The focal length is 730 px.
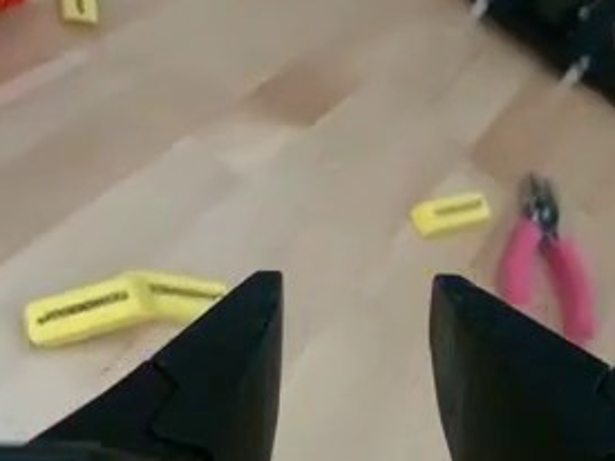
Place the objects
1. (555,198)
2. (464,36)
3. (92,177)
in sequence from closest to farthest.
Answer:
1. (92,177)
2. (555,198)
3. (464,36)

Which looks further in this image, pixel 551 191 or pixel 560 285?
pixel 551 191

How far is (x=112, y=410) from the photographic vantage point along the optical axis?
0.213ft

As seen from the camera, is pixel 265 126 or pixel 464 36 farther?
pixel 464 36

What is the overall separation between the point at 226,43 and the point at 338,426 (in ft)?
0.939

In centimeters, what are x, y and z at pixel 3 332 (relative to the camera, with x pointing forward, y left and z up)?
(33.9, 14.3, -4.7)

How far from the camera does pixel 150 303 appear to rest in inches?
14.26

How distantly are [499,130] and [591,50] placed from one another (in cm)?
16.6

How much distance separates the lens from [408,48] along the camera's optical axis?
0.610m

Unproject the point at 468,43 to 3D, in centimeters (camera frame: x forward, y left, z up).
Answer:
(65.4, -14.6, 17.1)

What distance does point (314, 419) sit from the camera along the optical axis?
0.377 m

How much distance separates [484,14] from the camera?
691 millimetres

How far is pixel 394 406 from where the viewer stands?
402 mm

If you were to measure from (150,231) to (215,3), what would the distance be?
0.227 m

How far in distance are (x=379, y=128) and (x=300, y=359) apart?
0.207 m

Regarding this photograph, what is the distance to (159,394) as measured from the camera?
0.223 feet

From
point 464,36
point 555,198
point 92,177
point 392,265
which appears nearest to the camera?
point 92,177

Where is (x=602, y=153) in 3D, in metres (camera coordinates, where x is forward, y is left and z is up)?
(0.633, -0.256, 0.068)

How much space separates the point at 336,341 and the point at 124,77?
0.710ft

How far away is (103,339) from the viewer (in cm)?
35.6

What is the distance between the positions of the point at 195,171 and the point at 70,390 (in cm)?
15.8

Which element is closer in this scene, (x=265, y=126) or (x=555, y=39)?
(x=265, y=126)

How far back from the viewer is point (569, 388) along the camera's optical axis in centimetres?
7.1
